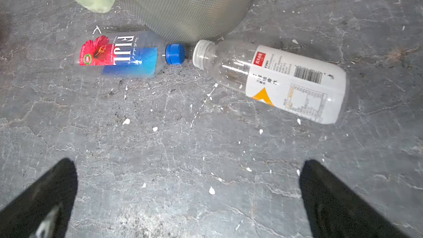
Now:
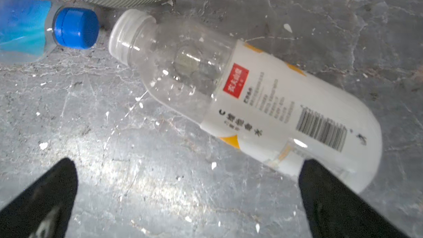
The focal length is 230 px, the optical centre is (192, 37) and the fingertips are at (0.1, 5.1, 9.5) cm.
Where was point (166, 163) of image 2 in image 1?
[230, 133]
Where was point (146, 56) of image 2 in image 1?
[212, 61]
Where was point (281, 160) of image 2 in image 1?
[291, 97]
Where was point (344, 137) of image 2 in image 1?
[320, 77]
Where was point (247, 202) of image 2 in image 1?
[287, 154]
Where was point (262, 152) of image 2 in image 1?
[280, 94]
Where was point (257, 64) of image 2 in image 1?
[270, 50]
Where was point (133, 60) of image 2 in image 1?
[206, 65]
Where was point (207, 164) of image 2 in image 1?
[256, 131]
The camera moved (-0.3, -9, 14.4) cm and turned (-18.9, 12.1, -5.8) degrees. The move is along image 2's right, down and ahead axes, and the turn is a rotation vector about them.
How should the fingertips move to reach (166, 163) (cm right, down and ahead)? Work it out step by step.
In image 1: (230, 133)
Lens distortion: small
Without the rotation = (230, 133) rotated by (18.9, -12.1, 5.8) degrees = (174, 52)
Parallax in y = 52 - 163 = -111 px
Pixels from centre = 52 - 37 = 15 px
Depth = (focal length * move down - pixels from centre * move ahead) / parallax = (230 * (-9) - 15 * 14.4) / (-111) = (-2070 - 216) / (-111) = -2286 / (-111) = 20.6 cm
Right of the camera ~ -2.3 cm
Down from the camera ~ 10.5 cm
Offset = (right, down, depth) - fingertips = (-2.3, 10.5, 20.6) - (0.1, 5.1, 9.5) = (-2.4, 5.4, 11.1) cm
Between the fingers? no
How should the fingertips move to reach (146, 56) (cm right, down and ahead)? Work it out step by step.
In image 1: (212, 61)
Lens distortion: small
Without the rotation = (212, 61) rotated by (18.9, -12.1, 5.8) degrees = (164, -17)
Parallax in y = -17 - 56 = -73 px
Pixels from centre = -17 - 37 = -54 px
Depth = (focal length * move down - pixels from centre * move ahead) / parallax = (230 * (-9) - (-54) * 14.4) / (-73) = (-2070 - (-777.6)) / (-73) = -1292.4 / (-73) = 17.7 cm
Right of the camera ~ -3.5 cm
Down from the camera ~ 1.3 cm
Offset = (right, down, depth) - fingertips = (-3.5, 1.3, 17.7) - (0.1, 5.1, 9.5) = (-3.6, -3.8, 8.2) cm
Between the fingers? no
